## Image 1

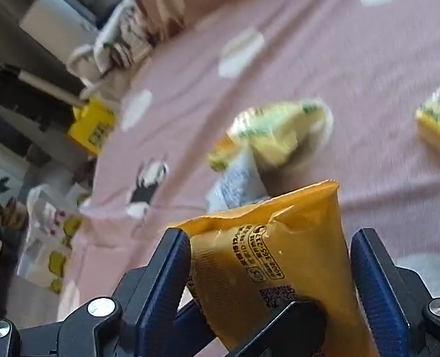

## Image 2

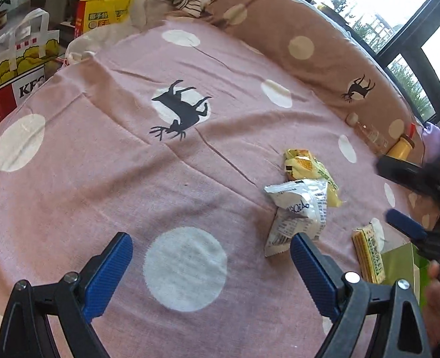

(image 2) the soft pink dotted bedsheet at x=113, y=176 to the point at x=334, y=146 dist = 15.0in
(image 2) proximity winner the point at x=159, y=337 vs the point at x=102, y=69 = the point at x=159, y=337
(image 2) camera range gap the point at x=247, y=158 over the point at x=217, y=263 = 2.8in
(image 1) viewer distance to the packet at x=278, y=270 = 4.0in
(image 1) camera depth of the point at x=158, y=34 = 27.2in
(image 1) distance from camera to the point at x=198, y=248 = 4.6in
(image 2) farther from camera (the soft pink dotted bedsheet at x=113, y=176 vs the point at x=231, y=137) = the point at x=231, y=137
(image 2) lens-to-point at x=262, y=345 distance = 5.4in
